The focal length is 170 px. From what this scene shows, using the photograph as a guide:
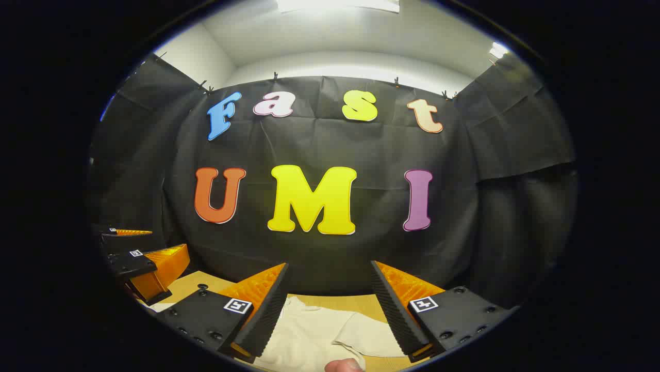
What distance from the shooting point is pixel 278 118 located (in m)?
0.751

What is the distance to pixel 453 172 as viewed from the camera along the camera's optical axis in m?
0.704

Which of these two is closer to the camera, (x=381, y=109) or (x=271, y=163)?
(x=271, y=163)

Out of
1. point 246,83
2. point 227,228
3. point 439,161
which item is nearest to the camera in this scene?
point 227,228

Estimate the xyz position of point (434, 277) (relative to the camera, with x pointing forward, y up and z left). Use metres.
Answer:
(0.618, -0.509, -0.536)

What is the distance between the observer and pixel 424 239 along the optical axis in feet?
2.171

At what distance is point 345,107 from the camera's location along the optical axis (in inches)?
31.37

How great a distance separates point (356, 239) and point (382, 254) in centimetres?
14.9

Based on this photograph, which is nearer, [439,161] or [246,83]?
[439,161]

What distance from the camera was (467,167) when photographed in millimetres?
701

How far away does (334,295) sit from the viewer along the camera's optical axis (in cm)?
61.6

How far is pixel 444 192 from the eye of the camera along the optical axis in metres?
0.690

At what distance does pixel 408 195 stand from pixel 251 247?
0.741m

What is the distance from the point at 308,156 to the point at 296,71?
84.4 cm

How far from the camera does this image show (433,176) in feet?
2.314

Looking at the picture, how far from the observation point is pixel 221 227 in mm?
631

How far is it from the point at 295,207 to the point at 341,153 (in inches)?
13.40

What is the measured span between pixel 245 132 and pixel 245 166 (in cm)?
22.6

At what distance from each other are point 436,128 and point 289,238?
3.343ft

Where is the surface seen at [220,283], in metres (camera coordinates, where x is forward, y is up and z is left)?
(0.529, -0.497, 0.519)

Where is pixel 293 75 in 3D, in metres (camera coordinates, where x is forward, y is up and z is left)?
(0.877, 0.916, 0.268)

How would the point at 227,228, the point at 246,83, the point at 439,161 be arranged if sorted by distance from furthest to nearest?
the point at 246,83 → the point at 439,161 → the point at 227,228

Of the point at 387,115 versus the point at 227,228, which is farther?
the point at 387,115
